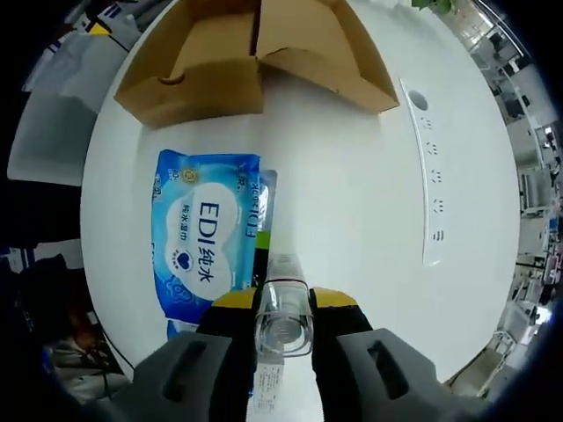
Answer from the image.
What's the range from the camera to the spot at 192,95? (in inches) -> 5.6 inches.
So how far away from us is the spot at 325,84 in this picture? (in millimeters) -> 136 millimeters.
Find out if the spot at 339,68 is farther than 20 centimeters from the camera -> No.
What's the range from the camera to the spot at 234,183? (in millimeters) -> 156 millimeters.
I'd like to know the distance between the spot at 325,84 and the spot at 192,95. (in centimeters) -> 12.7 centimeters.
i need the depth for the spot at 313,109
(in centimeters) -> 19.8 centimeters.
